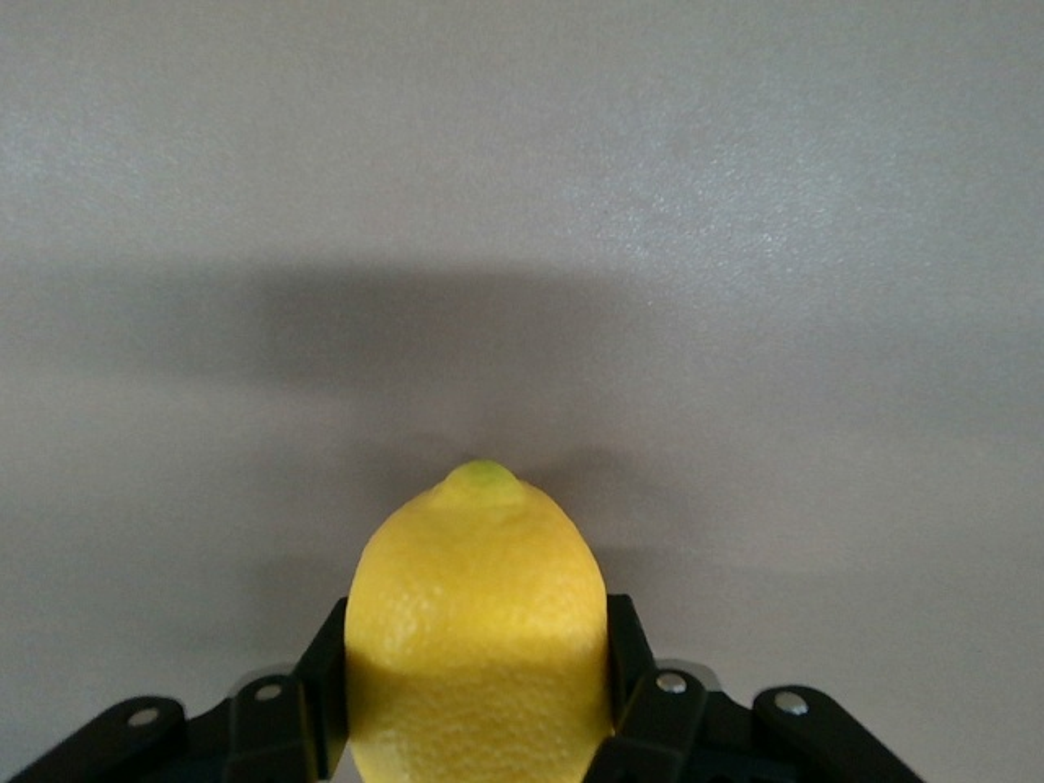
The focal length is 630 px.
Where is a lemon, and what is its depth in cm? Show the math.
Location: (477, 643)
Edges: (346, 621), (606, 621)
Size in pixels = 606 − 346 = 260 px
Physical size ≈ 5.6 cm
Distance from the camera = focal length × physical size / size in pixels = 630 × 5.6 / 260 = 13.6 cm
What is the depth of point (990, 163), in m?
0.149
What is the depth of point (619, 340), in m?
0.161
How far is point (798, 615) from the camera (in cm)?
17.4
